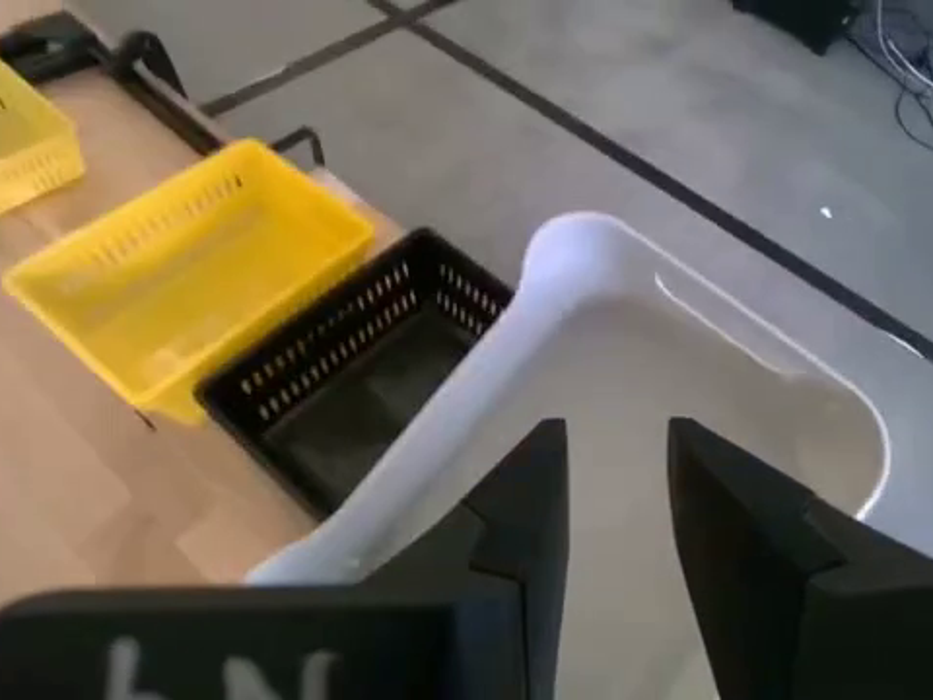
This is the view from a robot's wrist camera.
Should the black basket at (321, 391) go left or right if it is to be horizontally centred in this photo?
Answer: right
If the black basket at (321, 391) were picked up and set down at the yellow basket at (166, 284), which way would it have moved across the image: left or right?
Answer: left
Answer down or up: on screen, which way is the yellow basket at (166, 284) from the black basket at (321, 391)?
Answer: up
